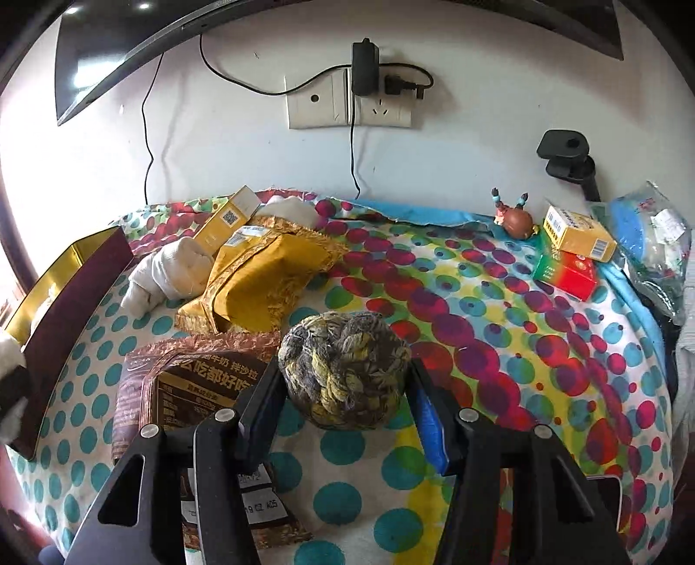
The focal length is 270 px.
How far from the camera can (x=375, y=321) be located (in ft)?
0.320

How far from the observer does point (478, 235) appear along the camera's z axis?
0.301m

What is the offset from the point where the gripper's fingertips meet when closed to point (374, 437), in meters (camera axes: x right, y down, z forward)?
(0.014, 0.041, 0.002)

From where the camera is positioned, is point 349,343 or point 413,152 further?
point 413,152

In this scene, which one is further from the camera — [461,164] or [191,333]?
[461,164]

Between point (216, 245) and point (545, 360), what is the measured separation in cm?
31.9

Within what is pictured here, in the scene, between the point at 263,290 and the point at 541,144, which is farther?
the point at 541,144

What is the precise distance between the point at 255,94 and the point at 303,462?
0.425 m

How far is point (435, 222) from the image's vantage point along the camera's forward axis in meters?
0.306

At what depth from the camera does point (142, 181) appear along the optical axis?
39.1cm

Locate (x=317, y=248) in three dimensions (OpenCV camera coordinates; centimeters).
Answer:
(-2.3, -3.6, 20.6)

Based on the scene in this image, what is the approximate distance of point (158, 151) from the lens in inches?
13.80

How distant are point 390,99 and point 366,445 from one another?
0.363 meters

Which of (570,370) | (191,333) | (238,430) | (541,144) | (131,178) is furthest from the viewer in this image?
(131,178)

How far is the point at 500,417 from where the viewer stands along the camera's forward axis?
0.132m

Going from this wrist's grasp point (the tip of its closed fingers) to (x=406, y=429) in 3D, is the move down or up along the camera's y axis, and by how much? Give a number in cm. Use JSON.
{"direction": "down", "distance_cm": 3.7}

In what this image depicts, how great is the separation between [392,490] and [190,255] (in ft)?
0.735

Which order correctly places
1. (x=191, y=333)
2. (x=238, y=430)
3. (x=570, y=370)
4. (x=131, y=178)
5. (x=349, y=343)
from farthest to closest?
(x=131, y=178), (x=191, y=333), (x=570, y=370), (x=349, y=343), (x=238, y=430)

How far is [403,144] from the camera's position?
0.317m

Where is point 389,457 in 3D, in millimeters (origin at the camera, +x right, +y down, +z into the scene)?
(22, 85, 121)

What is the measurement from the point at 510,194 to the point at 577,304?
0.674 feet

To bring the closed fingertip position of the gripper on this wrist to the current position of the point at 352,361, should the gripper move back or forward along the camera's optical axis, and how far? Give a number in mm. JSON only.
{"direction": "back", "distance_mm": 40}

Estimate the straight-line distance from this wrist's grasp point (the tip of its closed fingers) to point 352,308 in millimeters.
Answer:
82

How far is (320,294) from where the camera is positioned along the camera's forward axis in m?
0.223

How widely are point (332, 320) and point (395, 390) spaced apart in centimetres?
3.5

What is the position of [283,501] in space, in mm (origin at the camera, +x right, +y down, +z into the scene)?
(-33, 105, 105)

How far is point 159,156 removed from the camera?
357mm
